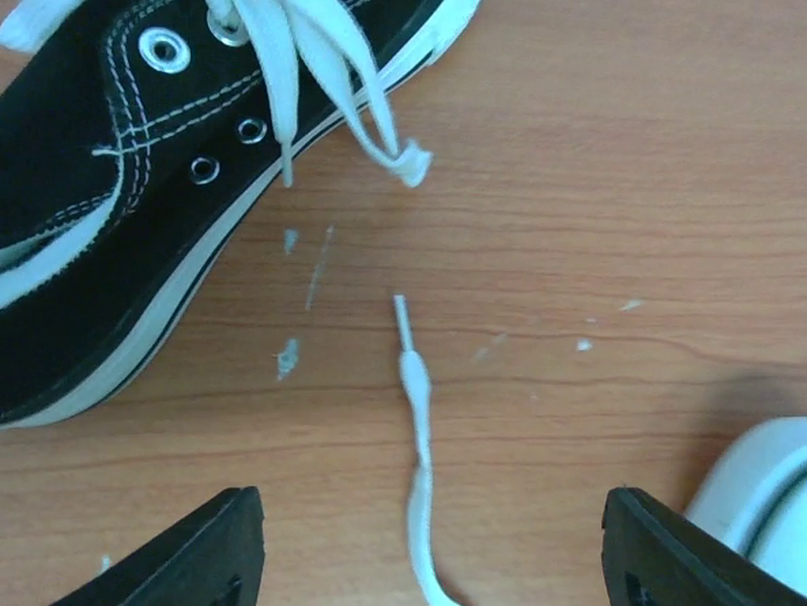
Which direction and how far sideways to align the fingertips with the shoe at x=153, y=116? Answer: left by 6.1 cm
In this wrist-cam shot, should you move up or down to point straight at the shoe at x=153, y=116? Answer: up
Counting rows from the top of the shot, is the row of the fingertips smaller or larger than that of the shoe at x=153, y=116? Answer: larger
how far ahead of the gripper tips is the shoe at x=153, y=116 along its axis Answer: 5.0 cm
